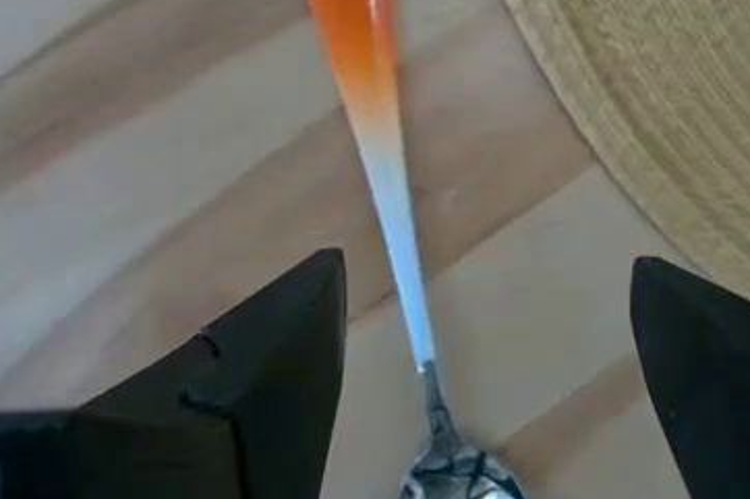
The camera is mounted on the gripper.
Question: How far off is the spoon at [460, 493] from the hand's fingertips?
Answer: 8.3 cm

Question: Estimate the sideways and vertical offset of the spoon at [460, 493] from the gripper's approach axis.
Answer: left by 0.4 cm, down by 7.7 cm

